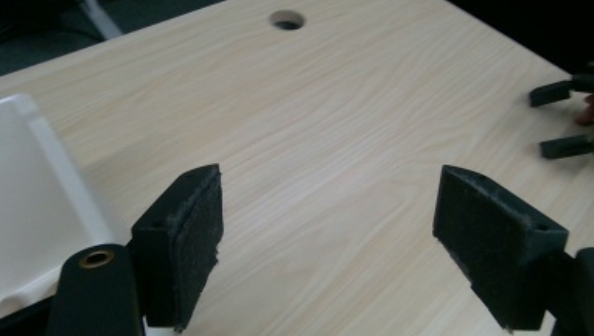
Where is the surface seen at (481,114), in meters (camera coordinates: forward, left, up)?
(0.397, -0.219, 0.064)

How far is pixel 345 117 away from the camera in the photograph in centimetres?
37.3

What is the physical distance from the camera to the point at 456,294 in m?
0.28

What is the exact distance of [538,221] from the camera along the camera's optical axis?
2.70 inches

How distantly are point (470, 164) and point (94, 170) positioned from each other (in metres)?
0.37

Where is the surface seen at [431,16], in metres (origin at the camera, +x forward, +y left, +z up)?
(0.499, -0.201, 0.227)

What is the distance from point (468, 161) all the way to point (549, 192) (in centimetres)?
8.5

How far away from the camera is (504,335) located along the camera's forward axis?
26.2 centimetres

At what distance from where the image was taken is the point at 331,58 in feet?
1.40

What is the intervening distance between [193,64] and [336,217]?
248 millimetres

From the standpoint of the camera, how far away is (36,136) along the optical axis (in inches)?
8.03

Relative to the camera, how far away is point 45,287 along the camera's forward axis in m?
0.25

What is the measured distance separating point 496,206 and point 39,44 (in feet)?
5.95

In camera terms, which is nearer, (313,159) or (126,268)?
(126,268)

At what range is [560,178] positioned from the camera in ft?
1.16

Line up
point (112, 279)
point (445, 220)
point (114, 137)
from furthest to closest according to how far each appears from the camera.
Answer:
point (114, 137) > point (445, 220) > point (112, 279)

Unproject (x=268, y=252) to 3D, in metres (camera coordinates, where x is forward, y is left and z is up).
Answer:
(0.283, 0.024, -0.071)

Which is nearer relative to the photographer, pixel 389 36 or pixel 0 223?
pixel 0 223

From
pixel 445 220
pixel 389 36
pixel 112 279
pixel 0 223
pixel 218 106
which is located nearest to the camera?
pixel 112 279

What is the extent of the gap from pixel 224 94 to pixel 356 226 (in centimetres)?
20.4

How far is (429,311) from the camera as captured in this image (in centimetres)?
26.7

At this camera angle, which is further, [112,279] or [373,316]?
[373,316]

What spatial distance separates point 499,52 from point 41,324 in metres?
0.56
